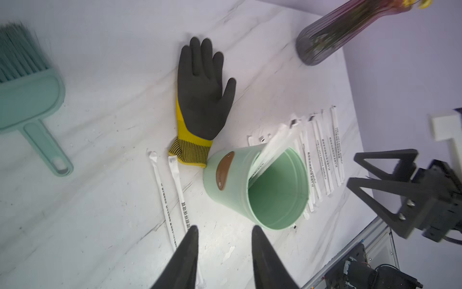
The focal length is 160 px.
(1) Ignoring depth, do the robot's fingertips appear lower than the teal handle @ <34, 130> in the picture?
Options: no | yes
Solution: yes
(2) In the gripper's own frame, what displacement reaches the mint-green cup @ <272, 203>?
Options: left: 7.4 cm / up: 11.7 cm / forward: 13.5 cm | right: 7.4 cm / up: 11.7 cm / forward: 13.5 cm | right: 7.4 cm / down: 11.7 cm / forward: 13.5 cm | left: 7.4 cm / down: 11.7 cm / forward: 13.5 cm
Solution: right: 7.4 cm / down: 11.7 cm / forward: 13.5 cm
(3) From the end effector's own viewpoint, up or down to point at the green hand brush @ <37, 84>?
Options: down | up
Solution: up
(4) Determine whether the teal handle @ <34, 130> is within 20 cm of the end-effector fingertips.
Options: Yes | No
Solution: No
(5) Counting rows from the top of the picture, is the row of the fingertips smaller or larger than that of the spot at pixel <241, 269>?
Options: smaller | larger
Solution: smaller
